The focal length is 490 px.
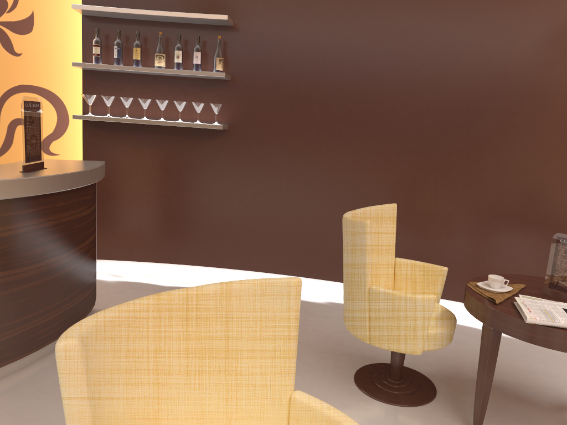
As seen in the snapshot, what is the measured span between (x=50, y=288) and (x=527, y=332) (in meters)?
2.53

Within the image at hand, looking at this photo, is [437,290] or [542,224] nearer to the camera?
[437,290]

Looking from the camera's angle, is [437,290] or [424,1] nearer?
[437,290]

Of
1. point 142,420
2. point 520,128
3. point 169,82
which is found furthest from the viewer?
point 169,82

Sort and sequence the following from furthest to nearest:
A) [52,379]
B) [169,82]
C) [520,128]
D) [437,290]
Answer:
[169,82] → [520,128] → [437,290] → [52,379]

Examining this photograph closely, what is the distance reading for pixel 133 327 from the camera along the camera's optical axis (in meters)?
1.26

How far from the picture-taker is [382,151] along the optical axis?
4.10 meters

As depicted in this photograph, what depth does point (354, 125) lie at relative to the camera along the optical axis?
4.13 m

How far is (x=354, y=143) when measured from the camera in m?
4.15

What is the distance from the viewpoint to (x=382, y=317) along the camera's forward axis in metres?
2.51

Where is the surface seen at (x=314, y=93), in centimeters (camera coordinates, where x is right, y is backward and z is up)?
(27, -416, 101)

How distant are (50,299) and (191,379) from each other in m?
1.81

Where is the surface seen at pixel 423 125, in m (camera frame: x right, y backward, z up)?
(1.13, -3.97, 0.70)

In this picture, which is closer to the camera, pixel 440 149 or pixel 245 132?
pixel 440 149

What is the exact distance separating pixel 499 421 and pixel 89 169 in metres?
2.77

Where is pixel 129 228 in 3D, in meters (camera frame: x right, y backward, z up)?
(-1.41, -4.51, -0.15)

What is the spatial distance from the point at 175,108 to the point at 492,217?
2.81 m

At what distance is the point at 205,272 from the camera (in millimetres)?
4680

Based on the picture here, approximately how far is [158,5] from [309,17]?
129 cm

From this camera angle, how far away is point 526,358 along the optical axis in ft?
11.0

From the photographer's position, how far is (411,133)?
401 centimetres

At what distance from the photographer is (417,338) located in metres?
2.48

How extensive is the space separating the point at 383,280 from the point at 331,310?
993mm
